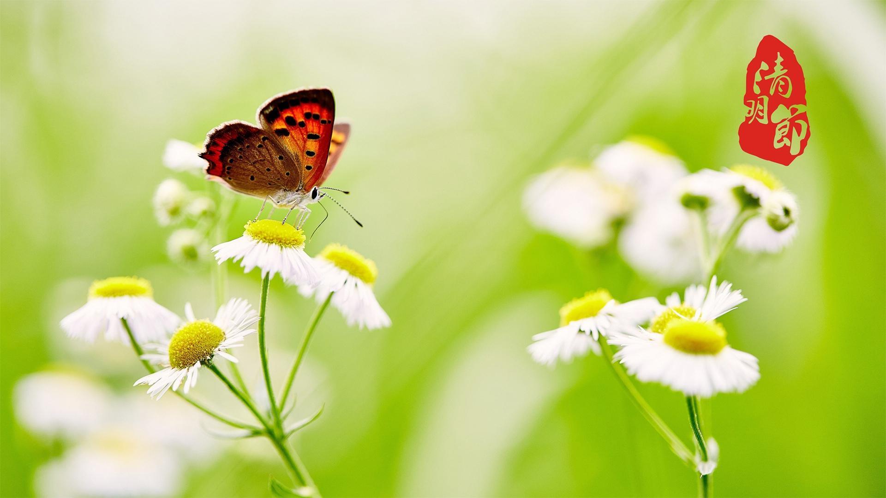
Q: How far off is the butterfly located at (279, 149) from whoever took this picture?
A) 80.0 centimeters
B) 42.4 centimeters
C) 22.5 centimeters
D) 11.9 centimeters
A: D)
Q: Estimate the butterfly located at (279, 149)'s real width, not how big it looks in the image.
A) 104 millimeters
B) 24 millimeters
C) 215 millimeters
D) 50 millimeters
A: B)
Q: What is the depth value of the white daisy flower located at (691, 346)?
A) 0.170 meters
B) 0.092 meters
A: B)
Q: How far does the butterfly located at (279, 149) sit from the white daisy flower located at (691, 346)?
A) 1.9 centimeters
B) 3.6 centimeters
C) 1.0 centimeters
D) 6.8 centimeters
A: D)
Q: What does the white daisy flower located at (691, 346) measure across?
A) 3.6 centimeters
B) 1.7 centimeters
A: B)
